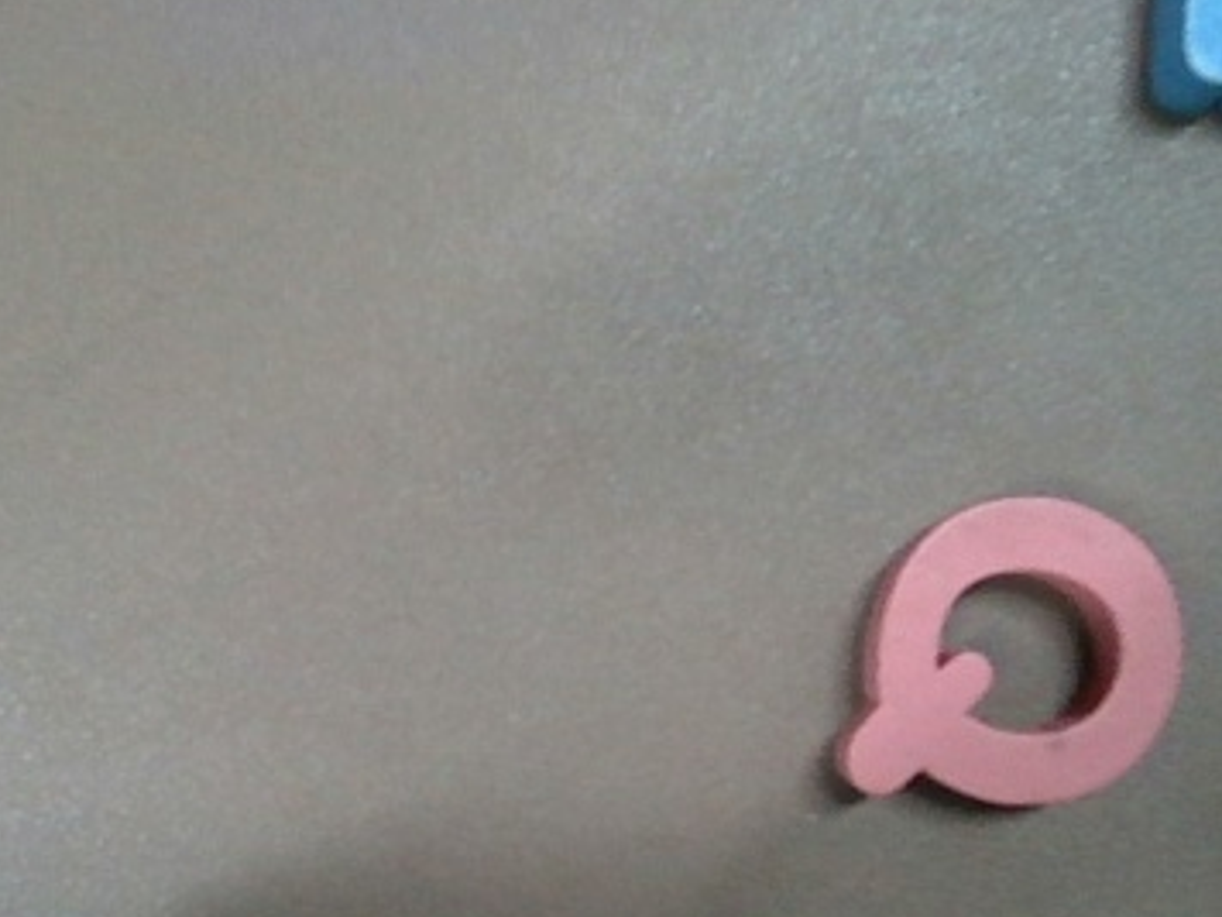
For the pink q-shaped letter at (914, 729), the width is 3.2 cm.
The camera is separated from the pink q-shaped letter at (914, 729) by 14.1 cm.
